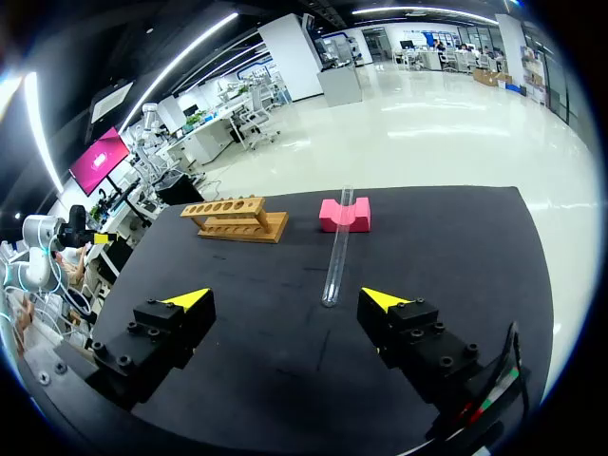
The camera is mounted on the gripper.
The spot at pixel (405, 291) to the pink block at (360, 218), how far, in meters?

0.128 meters

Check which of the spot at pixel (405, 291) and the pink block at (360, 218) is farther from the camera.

the pink block at (360, 218)

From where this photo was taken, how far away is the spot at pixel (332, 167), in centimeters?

194.7 centimeters

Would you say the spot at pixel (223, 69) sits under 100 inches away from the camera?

nope

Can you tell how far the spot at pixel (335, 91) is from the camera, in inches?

120.6 inches

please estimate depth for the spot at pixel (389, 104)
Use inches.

102.9 inches

